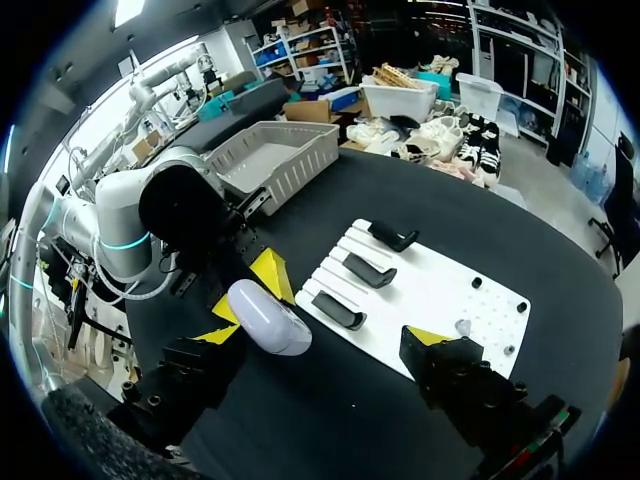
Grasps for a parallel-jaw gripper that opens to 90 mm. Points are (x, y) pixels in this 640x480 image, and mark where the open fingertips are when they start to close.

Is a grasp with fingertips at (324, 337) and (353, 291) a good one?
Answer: Yes

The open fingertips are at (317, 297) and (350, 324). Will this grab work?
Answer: No

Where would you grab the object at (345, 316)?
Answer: [[330, 330], [351, 300]]

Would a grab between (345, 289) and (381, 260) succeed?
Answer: Yes

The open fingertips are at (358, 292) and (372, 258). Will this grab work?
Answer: Yes

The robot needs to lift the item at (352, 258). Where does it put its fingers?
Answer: [[359, 290], [377, 263]]

